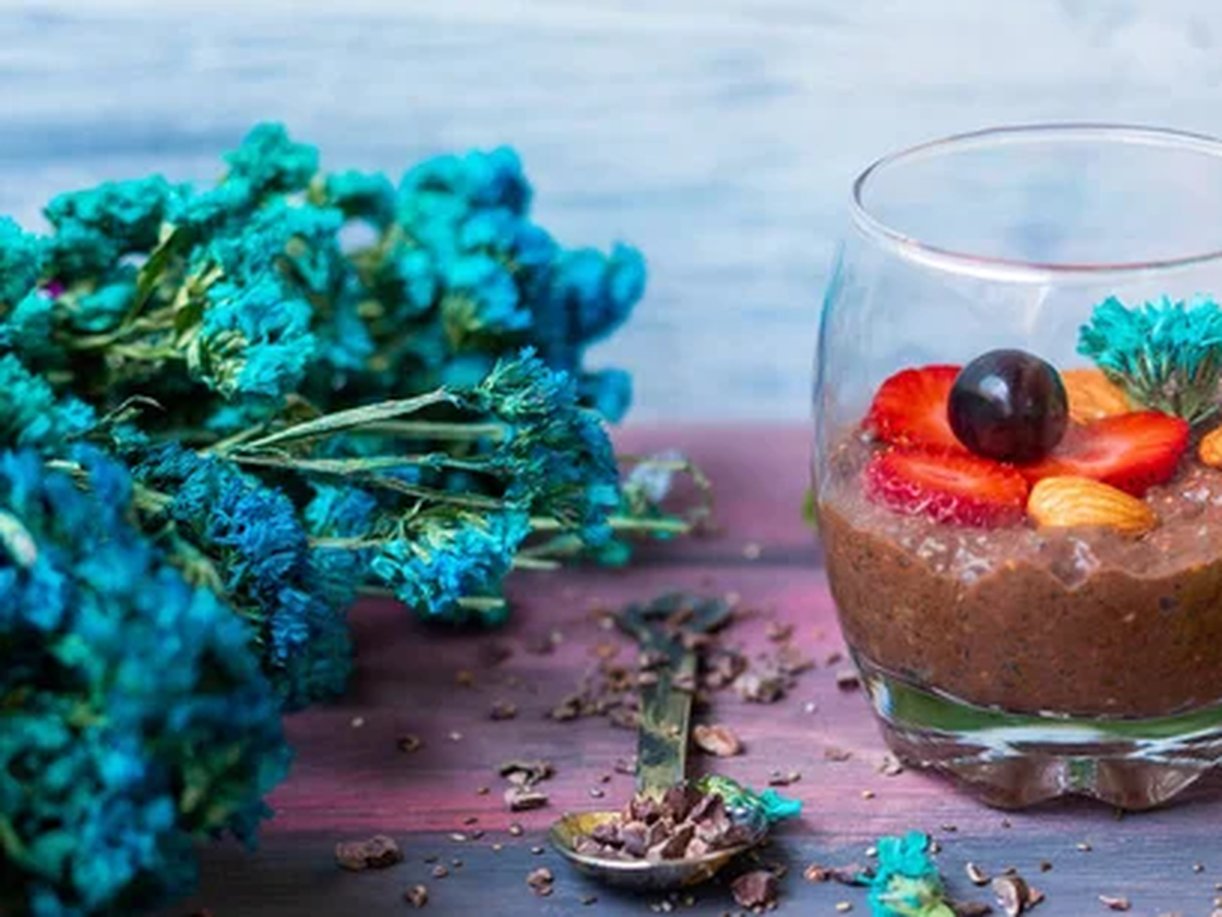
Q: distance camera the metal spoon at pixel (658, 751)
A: around 47.9 centimetres
